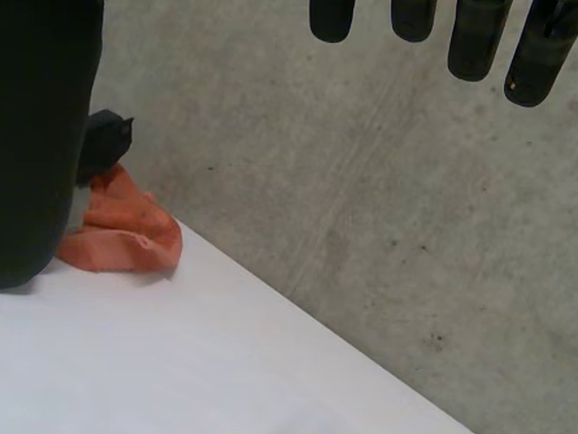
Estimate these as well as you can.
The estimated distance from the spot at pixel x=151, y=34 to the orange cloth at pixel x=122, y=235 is 44.4 cm.
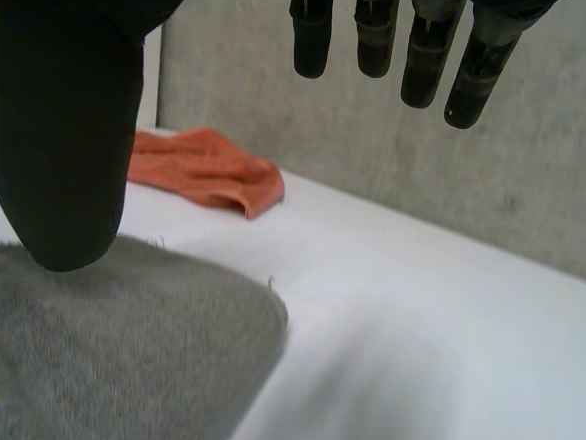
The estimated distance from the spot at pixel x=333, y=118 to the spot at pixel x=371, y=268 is 35.7 cm.
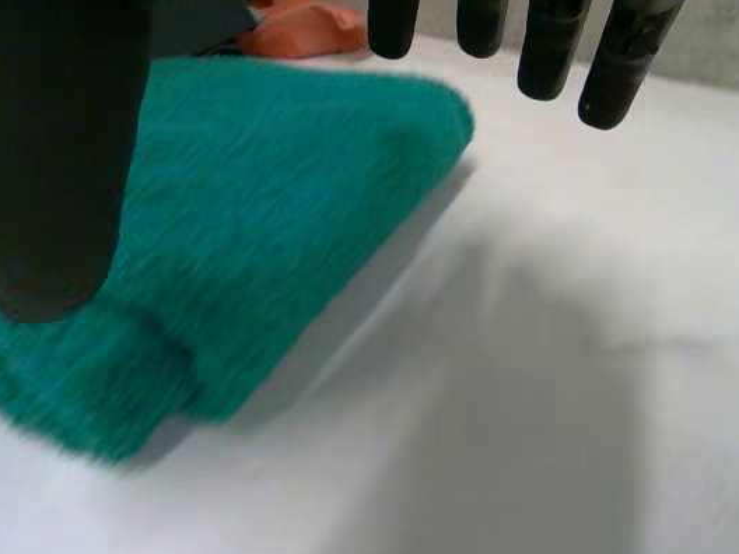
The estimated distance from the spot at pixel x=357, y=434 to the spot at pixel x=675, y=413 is 9.4 cm.
